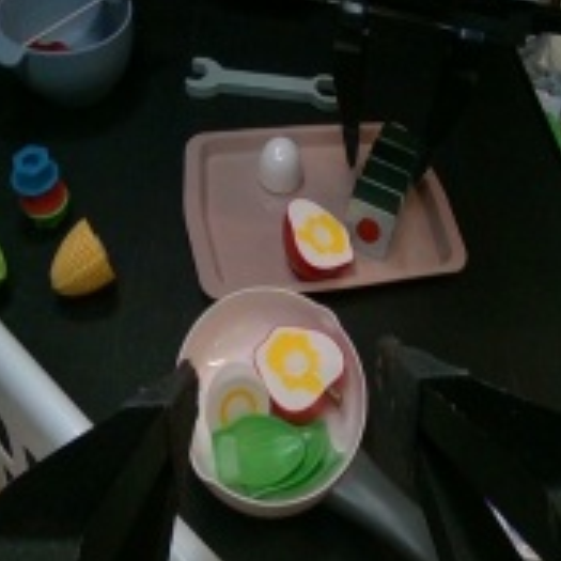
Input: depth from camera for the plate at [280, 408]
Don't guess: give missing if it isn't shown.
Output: 29.7 cm
